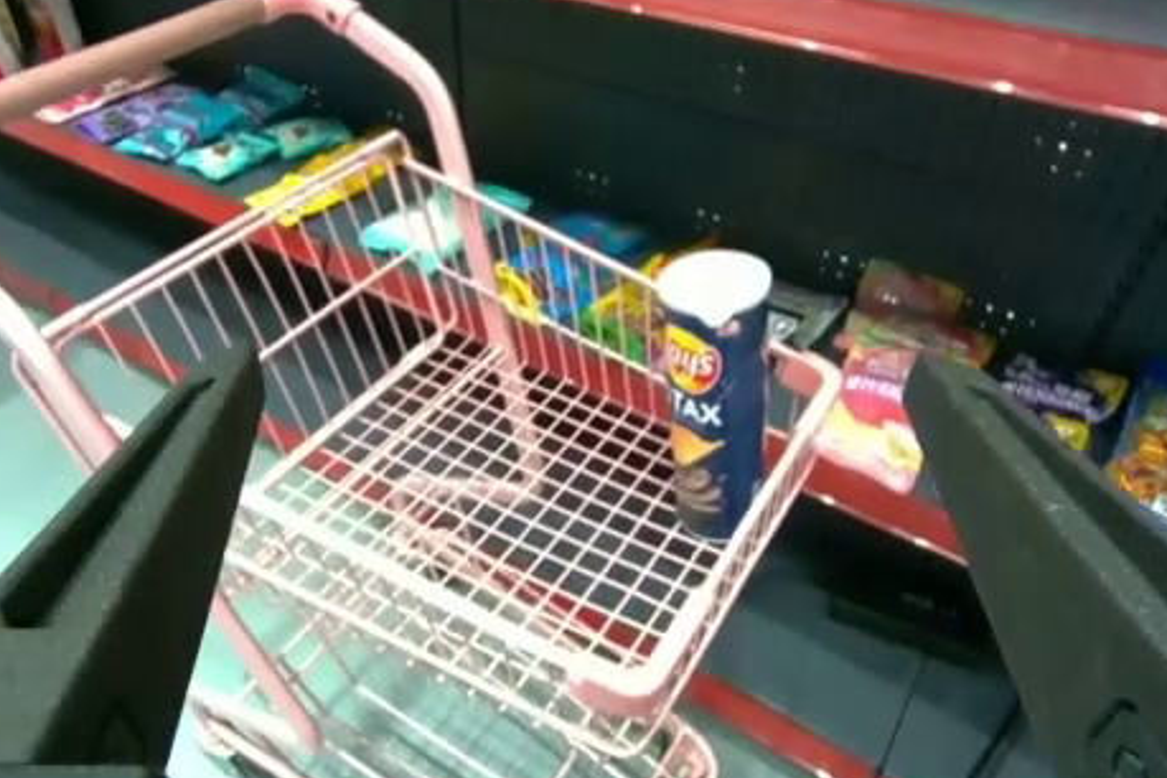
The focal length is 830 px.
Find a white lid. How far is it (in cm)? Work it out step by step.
Position in the image: (715, 283)
Opposite edges: (657, 288), (769, 288)
Apparent span = 769 - 657 = 112 px
Physical span ~ 6.7 cm
Distance from the camera = focal length * physical span / apparent span = 830 * 6.7 / 112 = 49.7 cm
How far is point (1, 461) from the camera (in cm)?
153.0
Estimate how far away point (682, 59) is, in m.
0.962
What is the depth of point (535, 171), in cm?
118.0
